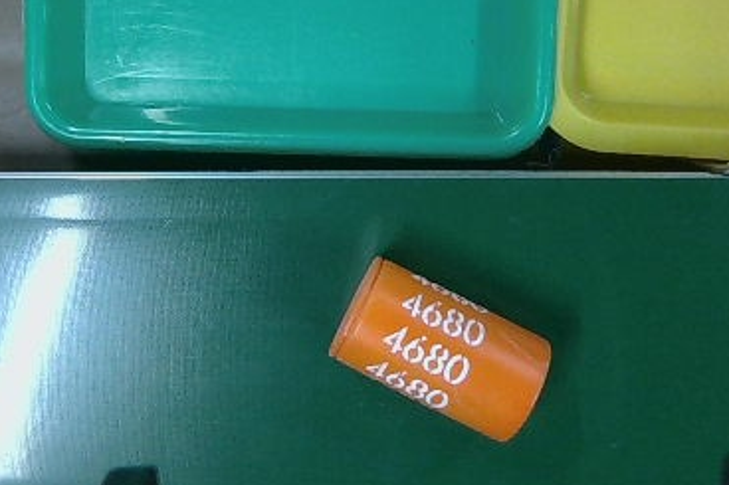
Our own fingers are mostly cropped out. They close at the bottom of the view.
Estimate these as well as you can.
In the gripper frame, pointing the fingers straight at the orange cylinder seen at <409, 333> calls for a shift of 0.005 meters to the right and 0.041 meters down.
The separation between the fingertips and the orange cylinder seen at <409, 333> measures 0.216 meters.
